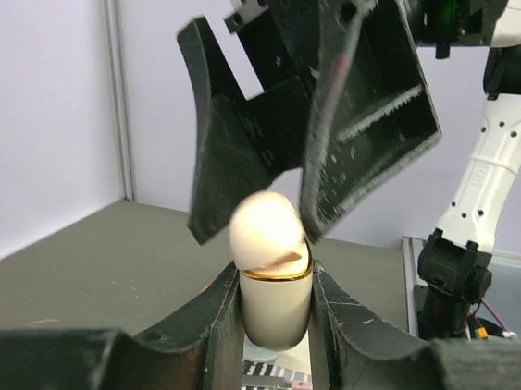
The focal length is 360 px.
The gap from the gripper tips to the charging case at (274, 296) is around 3.9cm.
